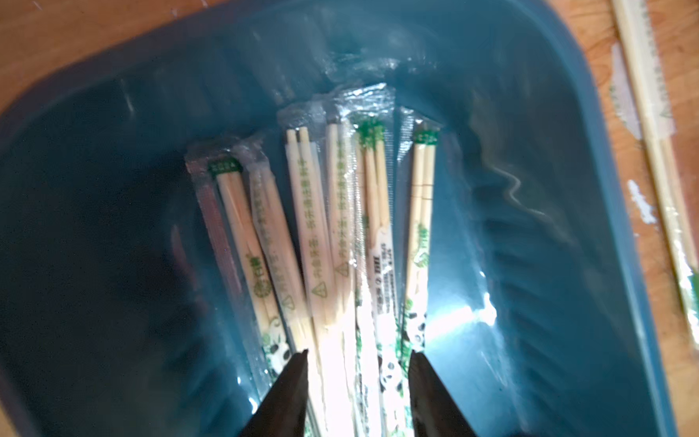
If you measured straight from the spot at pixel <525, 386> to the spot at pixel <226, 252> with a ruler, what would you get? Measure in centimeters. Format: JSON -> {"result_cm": 16.8}
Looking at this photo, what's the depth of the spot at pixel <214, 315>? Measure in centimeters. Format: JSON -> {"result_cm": 12.6}
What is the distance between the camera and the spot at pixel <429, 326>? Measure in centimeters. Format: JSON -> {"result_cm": 13.4}
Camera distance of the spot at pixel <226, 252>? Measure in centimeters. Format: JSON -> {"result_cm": 12.2}
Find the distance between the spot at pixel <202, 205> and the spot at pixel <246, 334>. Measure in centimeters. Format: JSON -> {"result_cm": 6.0}
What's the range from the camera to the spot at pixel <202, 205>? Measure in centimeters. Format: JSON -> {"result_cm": 11.8}
